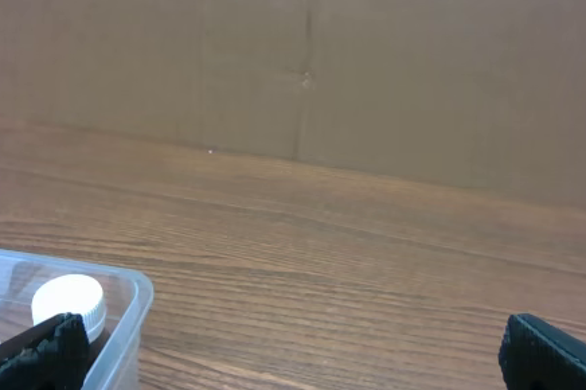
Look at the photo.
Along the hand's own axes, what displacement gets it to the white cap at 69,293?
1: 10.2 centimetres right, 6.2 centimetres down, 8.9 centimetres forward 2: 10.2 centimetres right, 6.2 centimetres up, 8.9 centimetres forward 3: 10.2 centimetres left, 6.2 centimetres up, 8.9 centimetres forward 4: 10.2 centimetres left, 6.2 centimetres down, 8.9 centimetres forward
4

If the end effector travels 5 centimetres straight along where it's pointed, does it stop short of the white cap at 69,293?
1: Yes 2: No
1

